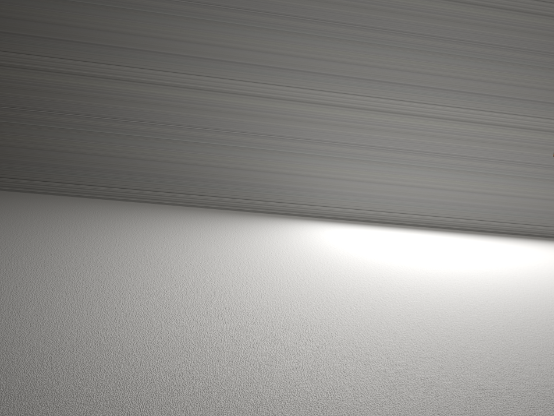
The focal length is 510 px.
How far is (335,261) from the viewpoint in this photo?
297 cm

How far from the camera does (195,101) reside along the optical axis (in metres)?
3.65

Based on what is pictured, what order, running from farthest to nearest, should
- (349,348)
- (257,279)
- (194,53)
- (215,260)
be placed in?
(194,53), (215,260), (257,279), (349,348)

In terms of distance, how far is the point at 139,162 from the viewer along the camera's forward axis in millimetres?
3702

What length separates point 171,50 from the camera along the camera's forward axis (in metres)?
3.55

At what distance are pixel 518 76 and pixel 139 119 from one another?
2.90 meters

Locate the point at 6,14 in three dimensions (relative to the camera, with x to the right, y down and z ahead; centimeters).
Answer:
(-181, -129, 336)

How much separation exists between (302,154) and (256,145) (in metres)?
0.35

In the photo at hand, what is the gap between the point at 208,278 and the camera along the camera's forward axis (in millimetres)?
2471

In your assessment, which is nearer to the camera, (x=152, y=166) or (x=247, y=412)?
(x=247, y=412)

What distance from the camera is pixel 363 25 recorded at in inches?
145

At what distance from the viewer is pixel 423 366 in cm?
189

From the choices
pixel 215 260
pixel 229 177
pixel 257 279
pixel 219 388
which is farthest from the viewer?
pixel 229 177

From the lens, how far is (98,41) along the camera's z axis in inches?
137

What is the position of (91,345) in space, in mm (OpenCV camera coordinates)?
(-616, 455, 1745)

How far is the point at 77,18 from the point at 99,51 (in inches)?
10.0

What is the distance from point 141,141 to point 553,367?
2833 millimetres

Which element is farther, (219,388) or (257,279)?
(257,279)

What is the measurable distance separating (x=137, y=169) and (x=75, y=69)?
32.0 inches

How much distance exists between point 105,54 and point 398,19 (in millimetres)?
2126

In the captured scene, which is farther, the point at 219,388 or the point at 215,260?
the point at 215,260

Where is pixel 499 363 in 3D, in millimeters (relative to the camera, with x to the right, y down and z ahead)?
(834, 580, 1984)

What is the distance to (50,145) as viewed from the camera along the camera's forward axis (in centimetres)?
359
